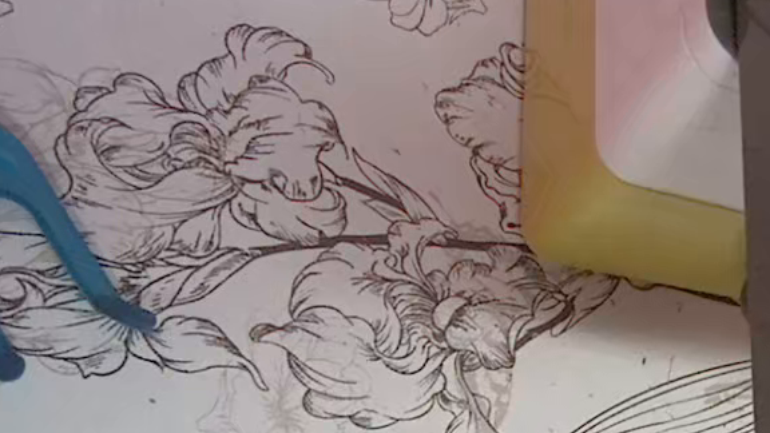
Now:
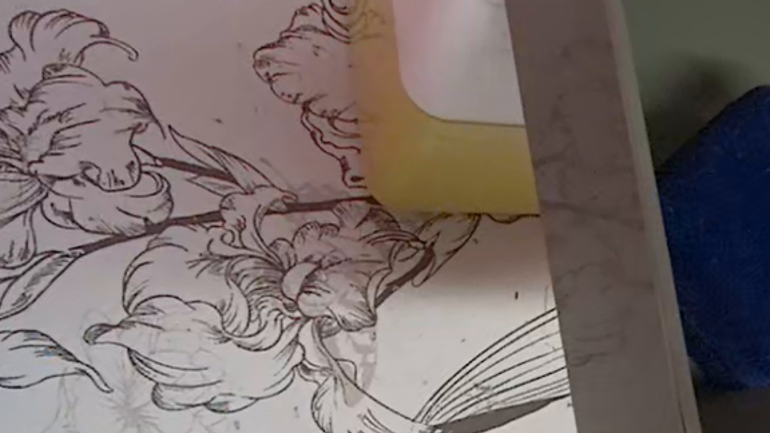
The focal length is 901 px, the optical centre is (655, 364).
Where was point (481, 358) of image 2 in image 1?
[606, 416]
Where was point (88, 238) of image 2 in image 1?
[267, 241]
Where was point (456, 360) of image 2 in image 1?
[582, 413]
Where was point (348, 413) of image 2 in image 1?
out of view
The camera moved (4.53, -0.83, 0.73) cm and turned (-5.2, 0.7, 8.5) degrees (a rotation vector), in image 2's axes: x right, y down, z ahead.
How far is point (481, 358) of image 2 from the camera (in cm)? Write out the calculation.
Same point in image 1: (606, 416)
Lens distortion: small
Corrected for the turn = (606, 416) rotated by (5.2, -0.7, -8.5) degrees = (597, 342)
Shift in x = 597 − 481 = 116 px
Pixels from centre = 597 − 655 = -58 px
Depth = (focal length × move right − pixels from centre × move ahead) / shift = (901 × 4.53 − (-58) × 0.73) / 116 = (4081.53 − (-42.34)) / 116 = 4123.87 / 116 = 35.6 cm
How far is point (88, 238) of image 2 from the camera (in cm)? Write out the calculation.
Same point in image 1: (267, 241)
Lens distortion: small, but non-square pixels can throw off triangulation
Depth ≈ 30.6 cm
